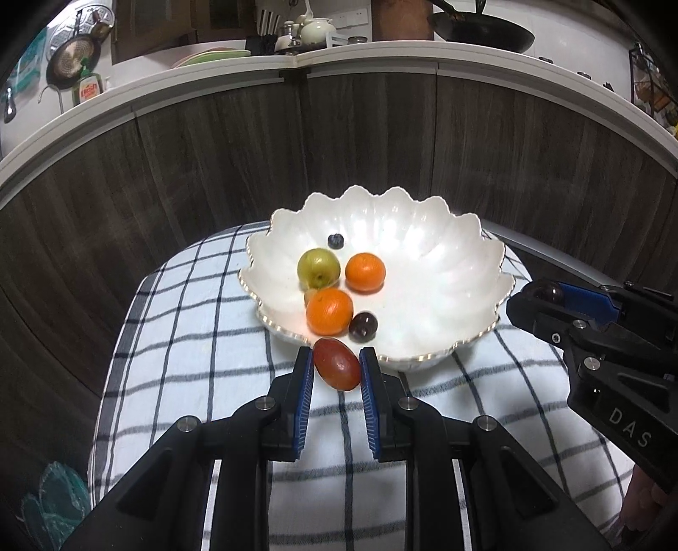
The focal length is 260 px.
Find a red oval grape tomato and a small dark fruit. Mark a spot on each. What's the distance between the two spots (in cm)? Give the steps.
Red oval grape tomato: pixel (337, 364), depth ≈ 11.3 cm
Small dark fruit: pixel (363, 326), depth ≈ 23.5 cm
Offset across the image ≈ 2.5 cm
Depth offset = 23.5 - 11.3 = 12.2 cm
Distance = √(offset across the image² + depth offset²) = √(2.5² + 12.2²) = 12.5 cm
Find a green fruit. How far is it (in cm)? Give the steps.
Location: (319, 267)
Opposite edges: (297, 273), (339, 263)
Span in the image = √((339 - 297)² + (273 - 263)²) = 43 px
Actual span ≈ 4.7 cm
Distance = focal length × actual span / span in the image = 260 × 4.7 / 43 = 28.4 cm
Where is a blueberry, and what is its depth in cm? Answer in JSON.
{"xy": [336, 241], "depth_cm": 35.3}
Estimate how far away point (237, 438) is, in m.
0.061
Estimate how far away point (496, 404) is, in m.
0.186
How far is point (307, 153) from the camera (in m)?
0.696
